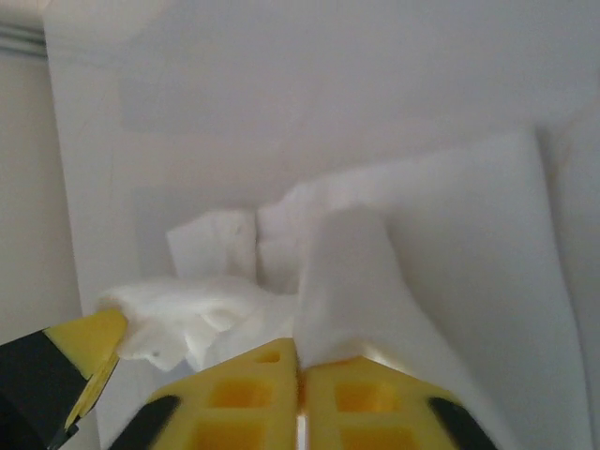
Which would the camera see as farther away: the surface at (88, 48) or the surface at (338, 24)?
the surface at (88, 48)

What's the camera's distance to the surface at (301, 392), in centimetres?
approx. 7.2 centimetres

I'm wondering how far the surface at (589, 331) is from the surface at (338, 24). (in centimetres)
approx. 16.9 centimetres

What's the distance to the surface at (589, 331) from the camera position, in centimetres?
approx. 12.8 centimetres

Compare the surface at (365, 82) with the surface at (114, 318): which one is closer to the camera?
the surface at (365, 82)

Find the real distance, not the image one, between the surface at (301, 392) and the surface at (114, 318). (in centimetres)
approx. 17.8 centimetres

What's the distance from my viewpoint to the surface at (522, 143), in centimetres?
approx. 13.5 centimetres

